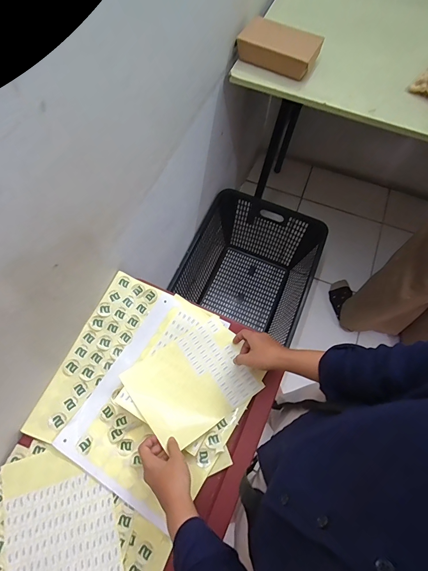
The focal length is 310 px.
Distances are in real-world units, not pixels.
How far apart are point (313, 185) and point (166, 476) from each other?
1668 mm

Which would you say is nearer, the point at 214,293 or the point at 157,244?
the point at 157,244

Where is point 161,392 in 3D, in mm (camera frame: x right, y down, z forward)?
(-94, 193, 552)

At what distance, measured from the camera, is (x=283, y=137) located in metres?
1.394

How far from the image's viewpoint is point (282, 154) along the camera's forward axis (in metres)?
1.558

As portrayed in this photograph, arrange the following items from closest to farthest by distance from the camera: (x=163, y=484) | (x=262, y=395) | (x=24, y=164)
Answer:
(x=24, y=164)
(x=163, y=484)
(x=262, y=395)

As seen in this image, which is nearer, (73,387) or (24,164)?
(24,164)

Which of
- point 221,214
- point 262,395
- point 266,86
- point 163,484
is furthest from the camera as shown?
point 221,214

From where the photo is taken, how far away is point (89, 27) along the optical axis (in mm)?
550

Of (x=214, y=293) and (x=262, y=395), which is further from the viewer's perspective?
(x=214, y=293)

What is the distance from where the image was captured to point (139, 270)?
0.772m

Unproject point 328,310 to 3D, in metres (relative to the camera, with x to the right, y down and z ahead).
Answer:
(0.509, 0.112, 1.363)

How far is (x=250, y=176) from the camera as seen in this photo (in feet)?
5.342

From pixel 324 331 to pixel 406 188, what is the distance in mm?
1026

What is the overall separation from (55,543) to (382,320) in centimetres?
110.0

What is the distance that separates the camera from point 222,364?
1.931 ft

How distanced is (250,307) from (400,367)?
1052 millimetres

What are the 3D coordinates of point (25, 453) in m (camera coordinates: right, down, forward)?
(-0.321, 0.286, 0.525)

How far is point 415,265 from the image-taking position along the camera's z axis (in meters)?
0.851

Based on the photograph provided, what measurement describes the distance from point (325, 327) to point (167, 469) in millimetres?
1051

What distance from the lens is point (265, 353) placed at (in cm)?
49.2

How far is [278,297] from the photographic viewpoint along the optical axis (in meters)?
1.406

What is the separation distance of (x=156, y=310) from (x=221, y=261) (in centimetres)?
87.3
